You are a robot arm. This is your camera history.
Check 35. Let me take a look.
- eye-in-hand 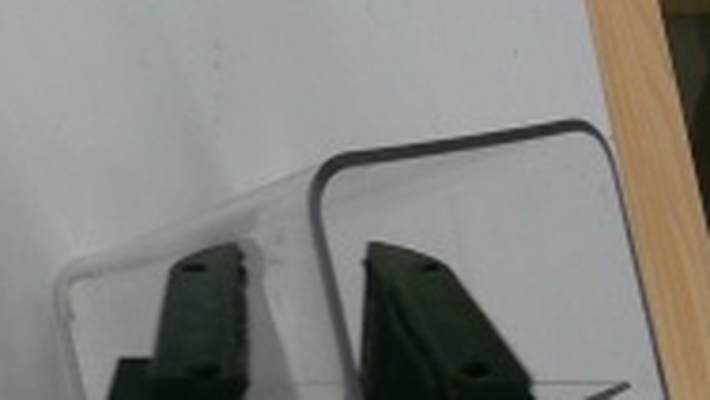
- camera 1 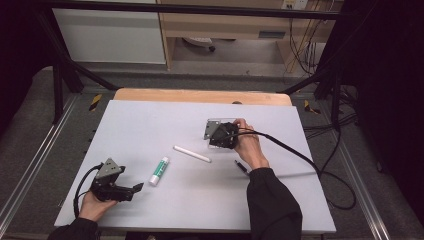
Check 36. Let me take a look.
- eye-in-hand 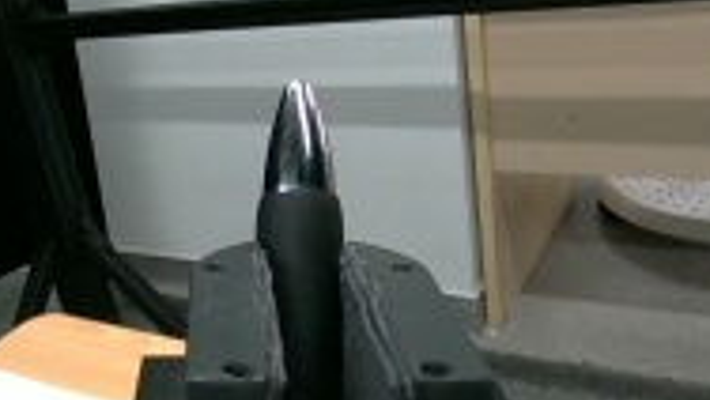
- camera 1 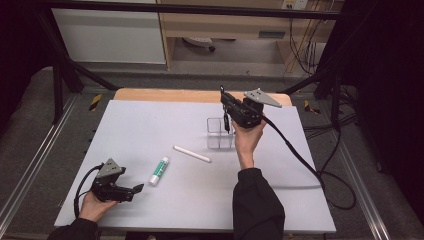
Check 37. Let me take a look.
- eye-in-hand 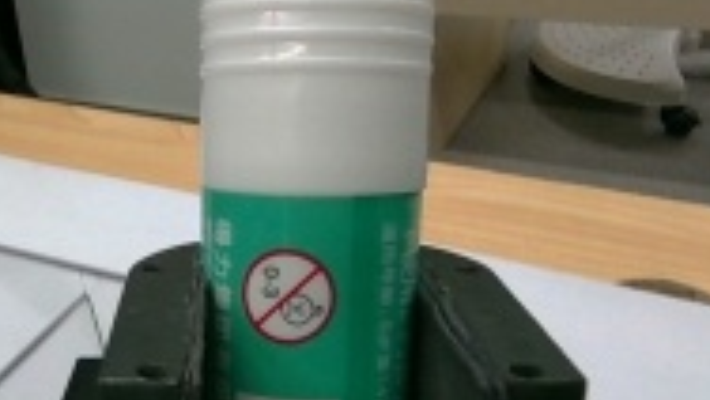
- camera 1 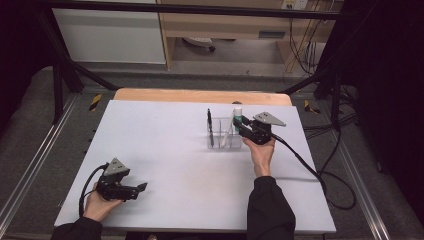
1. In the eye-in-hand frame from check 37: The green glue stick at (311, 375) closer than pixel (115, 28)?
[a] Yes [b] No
a
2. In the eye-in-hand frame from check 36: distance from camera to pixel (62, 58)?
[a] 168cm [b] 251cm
a
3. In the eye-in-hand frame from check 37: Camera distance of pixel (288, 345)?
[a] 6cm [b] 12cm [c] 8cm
c
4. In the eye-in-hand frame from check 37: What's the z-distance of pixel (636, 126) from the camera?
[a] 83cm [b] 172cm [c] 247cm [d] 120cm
b
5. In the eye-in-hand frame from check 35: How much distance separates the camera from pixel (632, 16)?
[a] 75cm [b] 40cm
b
